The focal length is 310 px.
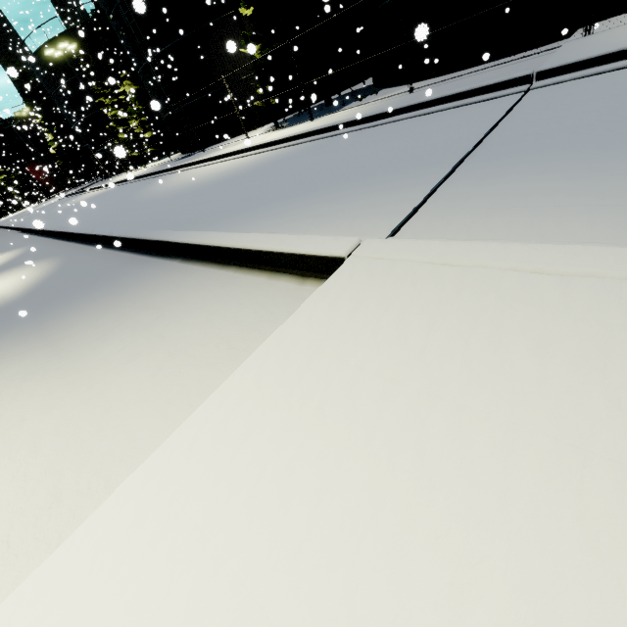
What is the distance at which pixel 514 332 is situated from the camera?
1904 mm

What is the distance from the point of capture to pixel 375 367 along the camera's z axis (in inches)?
80.5

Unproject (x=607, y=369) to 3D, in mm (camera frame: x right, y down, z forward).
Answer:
(1466, 281, 1562)

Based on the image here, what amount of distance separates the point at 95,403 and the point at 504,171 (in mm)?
5857

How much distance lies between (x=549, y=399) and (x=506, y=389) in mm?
179

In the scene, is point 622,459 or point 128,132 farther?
point 128,132

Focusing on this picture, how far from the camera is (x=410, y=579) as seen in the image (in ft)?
3.95

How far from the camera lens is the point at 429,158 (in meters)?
5.74

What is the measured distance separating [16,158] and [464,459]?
263 feet

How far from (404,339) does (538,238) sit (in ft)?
6.26

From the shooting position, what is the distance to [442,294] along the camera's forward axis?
7.82ft

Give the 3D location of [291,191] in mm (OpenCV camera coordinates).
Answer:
(-497, -2748, 7062)

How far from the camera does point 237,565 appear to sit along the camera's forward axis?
1438 mm

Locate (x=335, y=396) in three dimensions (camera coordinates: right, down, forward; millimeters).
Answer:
(139, 521, 1974)

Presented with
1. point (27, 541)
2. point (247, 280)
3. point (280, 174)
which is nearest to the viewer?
point (27, 541)

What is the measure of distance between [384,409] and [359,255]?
185 cm

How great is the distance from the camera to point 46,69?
32.2 meters

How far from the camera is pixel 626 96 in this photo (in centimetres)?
494

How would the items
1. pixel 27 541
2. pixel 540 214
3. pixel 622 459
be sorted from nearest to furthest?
pixel 622 459
pixel 27 541
pixel 540 214

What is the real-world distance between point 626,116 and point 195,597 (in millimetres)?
6974

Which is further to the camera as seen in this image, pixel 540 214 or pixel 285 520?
pixel 540 214

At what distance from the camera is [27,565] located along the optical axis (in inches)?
85.1

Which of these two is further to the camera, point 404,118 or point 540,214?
point 404,118
